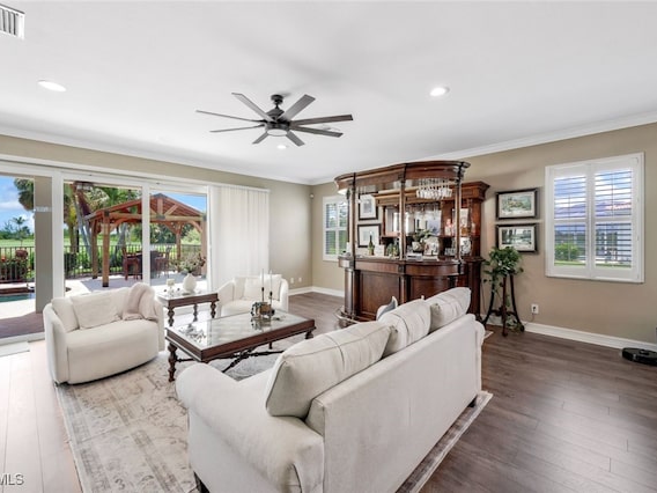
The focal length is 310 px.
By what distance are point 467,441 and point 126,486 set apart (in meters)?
2.03

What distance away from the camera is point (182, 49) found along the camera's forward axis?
87.0 inches

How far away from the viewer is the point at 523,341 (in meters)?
4.01

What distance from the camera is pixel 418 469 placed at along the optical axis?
1798mm

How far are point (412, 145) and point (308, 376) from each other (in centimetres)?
430

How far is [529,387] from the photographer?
2.84 metres

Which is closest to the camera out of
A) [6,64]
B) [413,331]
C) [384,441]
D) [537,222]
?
[384,441]

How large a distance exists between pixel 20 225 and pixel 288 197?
4.50 meters

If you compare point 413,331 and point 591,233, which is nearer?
point 413,331

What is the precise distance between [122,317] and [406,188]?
4184 millimetres

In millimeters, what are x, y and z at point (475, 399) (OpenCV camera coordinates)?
(1182, 1238, 2582)

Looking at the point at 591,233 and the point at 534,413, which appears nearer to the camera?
the point at 534,413

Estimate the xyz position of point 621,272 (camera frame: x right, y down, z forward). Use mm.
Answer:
(3468, 309, 3885)

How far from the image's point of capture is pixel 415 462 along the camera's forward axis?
173 cm

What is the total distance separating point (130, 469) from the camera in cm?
173

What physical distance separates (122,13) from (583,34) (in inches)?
119

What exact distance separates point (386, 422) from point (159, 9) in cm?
261

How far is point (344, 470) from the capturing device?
1.22 m

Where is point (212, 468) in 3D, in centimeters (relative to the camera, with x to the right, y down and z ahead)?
(-54, 102, 141)

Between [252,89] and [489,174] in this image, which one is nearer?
[252,89]

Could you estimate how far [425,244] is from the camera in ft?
17.0

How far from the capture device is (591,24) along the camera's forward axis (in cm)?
212

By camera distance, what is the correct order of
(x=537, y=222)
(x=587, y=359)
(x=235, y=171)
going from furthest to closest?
(x=235, y=171) > (x=537, y=222) > (x=587, y=359)
